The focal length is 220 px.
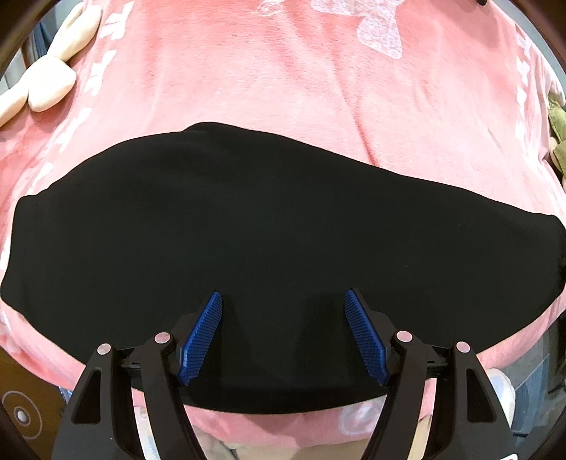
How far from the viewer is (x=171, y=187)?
14.8 cm

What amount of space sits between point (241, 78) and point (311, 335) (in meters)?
0.370

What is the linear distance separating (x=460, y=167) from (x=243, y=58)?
0.384 meters

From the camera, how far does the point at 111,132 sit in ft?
0.801

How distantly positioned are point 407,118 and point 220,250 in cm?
35.2

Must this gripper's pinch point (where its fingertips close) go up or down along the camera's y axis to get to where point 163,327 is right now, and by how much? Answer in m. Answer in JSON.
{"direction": "down", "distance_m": 0.019}

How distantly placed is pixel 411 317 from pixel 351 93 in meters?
0.356

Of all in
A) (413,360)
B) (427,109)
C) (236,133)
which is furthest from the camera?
(427,109)

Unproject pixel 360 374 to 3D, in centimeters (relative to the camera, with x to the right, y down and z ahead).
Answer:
(4.7, 8.2, 10.9)

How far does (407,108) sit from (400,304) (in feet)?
1.143

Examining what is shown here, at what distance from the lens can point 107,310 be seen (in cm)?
11.3

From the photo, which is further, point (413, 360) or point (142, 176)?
point (142, 176)

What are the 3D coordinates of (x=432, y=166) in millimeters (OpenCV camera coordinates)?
(194, -93, 228)

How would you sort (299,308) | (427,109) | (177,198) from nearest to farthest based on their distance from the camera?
(299,308) → (177,198) → (427,109)

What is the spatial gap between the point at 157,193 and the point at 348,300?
151 mm

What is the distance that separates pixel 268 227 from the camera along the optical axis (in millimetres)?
140

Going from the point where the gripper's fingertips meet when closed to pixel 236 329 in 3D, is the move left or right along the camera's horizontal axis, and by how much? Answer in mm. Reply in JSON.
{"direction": "left", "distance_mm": 26}

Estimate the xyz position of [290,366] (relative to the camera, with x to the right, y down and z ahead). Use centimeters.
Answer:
(0.5, 7.3, 11.1)

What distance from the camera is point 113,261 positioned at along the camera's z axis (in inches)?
4.97

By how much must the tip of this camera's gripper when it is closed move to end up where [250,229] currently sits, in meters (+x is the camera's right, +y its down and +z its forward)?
(-0.020, -0.040, 0.009)

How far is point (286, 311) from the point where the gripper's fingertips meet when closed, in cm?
1.1

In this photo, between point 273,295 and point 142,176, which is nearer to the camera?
point 273,295

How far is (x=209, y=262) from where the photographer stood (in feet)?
0.429

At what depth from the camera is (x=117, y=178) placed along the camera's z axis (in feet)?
0.485

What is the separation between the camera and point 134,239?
13.3 cm

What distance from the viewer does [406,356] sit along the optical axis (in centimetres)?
6.1

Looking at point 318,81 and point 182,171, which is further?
point 318,81
